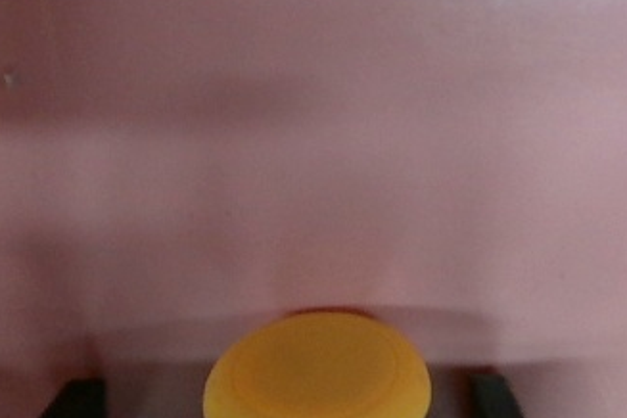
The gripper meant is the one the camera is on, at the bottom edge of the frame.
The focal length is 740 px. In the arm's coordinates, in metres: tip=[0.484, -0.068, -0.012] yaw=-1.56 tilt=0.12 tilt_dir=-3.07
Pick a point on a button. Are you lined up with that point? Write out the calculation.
Button: pixel (317, 415)
Where the gripper would land: (287, 401)
Error right in the picture ~ 0.008 m
Error up in the picture ~ 0.021 m
Picture right, in the arm's axes = (cos(yaw), sin(yaw)) = (cos(-1.56), sin(-1.56)) = (0.011, -1.000)
Picture up, in the arm's axes = (-sin(yaw), cos(yaw)) = (1.000, 0.011)
Move = error right * picture right + error up * picture up = 0.008 * (0.011, -1.000) + 0.021 * (1.000, 0.011) = (0.021, -0.008) m
Goal = tip + move = (0.484, -0.068) + (0.021, -0.008) = (0.505, -0.076) m
Distance to move = sqrt(0.021**2 + (-0.008)**2) = 0.022 m
Lined up (within 0.02 m)? 0.022 >= 0.02, so no
